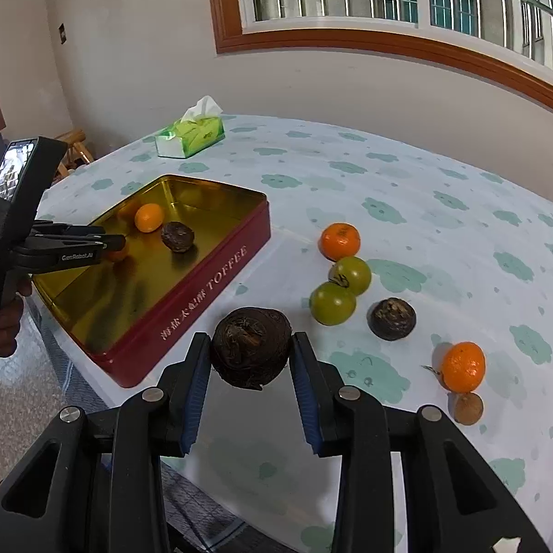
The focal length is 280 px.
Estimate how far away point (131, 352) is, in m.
0.187
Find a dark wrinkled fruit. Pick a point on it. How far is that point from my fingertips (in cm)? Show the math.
Where the fingertips would meet: pixel (251, 346), depth ~ 12.9 cm
Dark wrinkled fruit: pixel (251, 347), depth ~ 10.9 cm
Forward = object depth - fingertip depth = 10.9 - 12.9 = -2.0 cm
Right of the fingertips ~ 0.0 cm
Down from the fingertips ~ -0.6 cm
Straight-line distance = sqrt(forward**2 + right**2 + down**2) = sqrt((-2.0)**2 + 0.0**2 + (-0.6)**2) = 2.1 cm
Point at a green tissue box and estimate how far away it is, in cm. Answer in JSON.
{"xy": [190, 134], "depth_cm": 52.1}
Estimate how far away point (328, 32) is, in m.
0.600
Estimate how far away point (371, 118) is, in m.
0.710
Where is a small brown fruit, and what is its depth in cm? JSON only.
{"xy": [468, 408], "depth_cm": 13.6}
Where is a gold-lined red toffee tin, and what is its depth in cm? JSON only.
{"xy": [205, 273], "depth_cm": 23.4}
